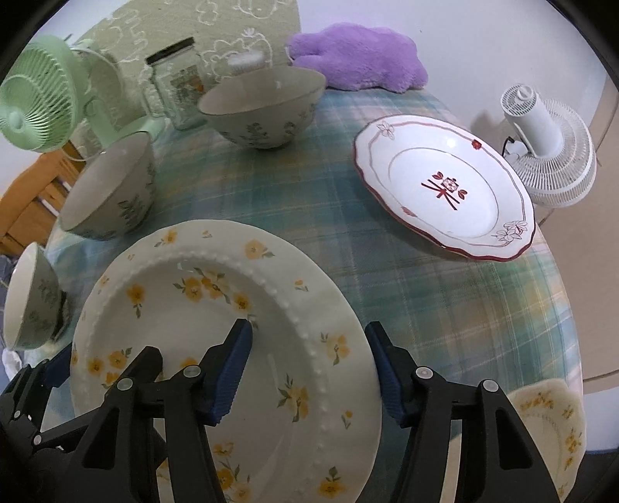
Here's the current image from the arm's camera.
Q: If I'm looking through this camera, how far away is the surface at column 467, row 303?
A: The surface at column 467, row 303 sits about 14.1 cm away.
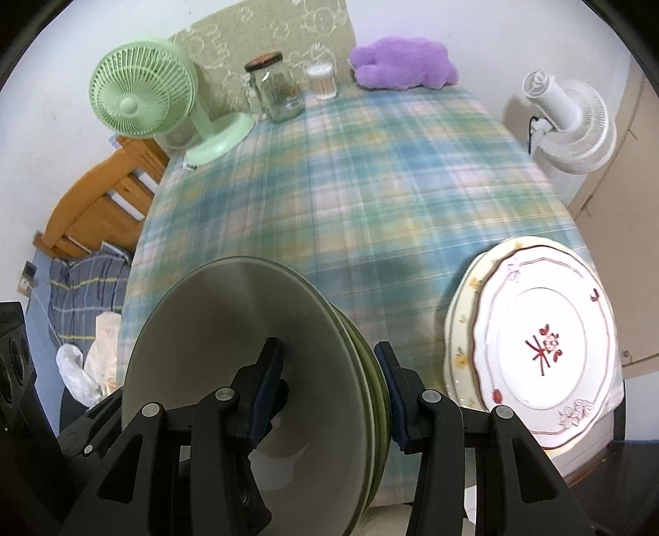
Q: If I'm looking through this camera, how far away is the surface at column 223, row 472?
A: The surface at column 223, row 472 sits about 4.5 cm away.
